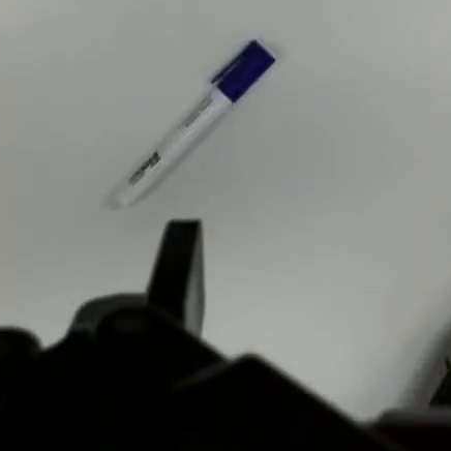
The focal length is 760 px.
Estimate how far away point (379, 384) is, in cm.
58.0
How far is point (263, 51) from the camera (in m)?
0.469
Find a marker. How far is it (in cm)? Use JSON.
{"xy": [252, 59], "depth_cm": 46.8}
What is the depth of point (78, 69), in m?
0.455
